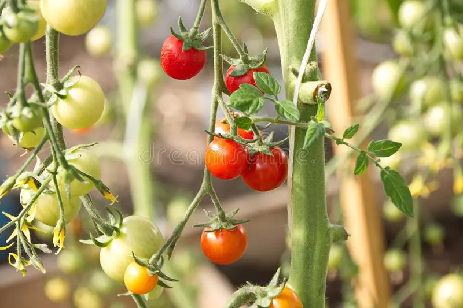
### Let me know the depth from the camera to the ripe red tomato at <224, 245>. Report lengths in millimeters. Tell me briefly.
Maybe 423 mm.

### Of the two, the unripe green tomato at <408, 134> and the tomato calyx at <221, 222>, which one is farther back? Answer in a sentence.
The unripe green tomato is farther.

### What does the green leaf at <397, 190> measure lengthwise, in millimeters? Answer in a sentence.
It's about 28 mm long.

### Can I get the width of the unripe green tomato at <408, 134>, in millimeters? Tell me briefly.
Roughly 29 mm.

